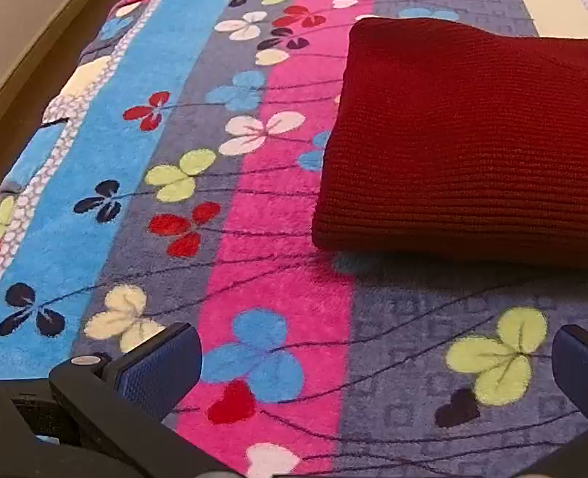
Between pixel [41, 43] and pixel [2, 329], what's closest to the camera?
Answer: Pixel [2, 329]
Given pixel [462, 46] and pixel [428, 464], return the one closer to the camera.
Answer: Pixel [428, 464]
Pixel [212, 332]: less than 200 millimeters from camera?
Answer: No
Note to self: check how much farther pixel [283, 255] is from the camera than pixel [520, 200].
Answer: 86 millimeters
How far do you reckon pixel [428, 464] is from pixel [41, 43]?
Answer: 1784 millimeters
